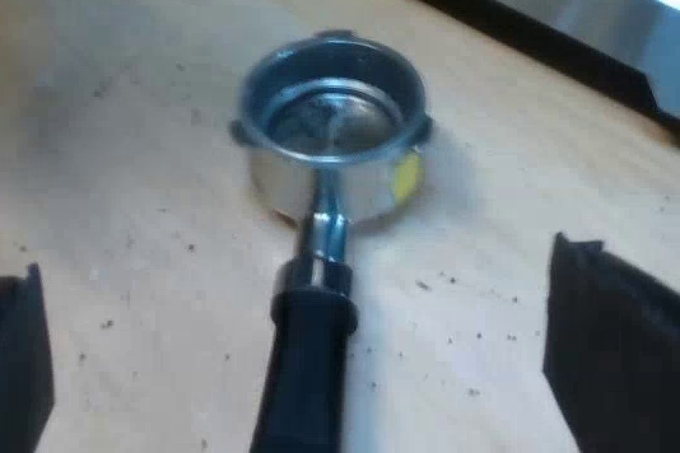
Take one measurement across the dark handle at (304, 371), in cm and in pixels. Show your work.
Real size ≈ 2.0 cm
Edge pixels: (268, 367), (342, 377)
Size in the image = √((342 − 268)² + (377 − 367)²) = 75 px
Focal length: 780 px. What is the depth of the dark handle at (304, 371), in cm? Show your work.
Depth = focal length × real size / size in the image = 780 × 2.0 / 75 = 20.8 cm
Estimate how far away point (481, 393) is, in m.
0.225
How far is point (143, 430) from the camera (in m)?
0.221
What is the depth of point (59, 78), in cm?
30.9
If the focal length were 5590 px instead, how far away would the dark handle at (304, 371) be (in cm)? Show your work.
Depth = focal length × real size / size in the image = 5590 × 2.0 / 75 = 149.1 cm
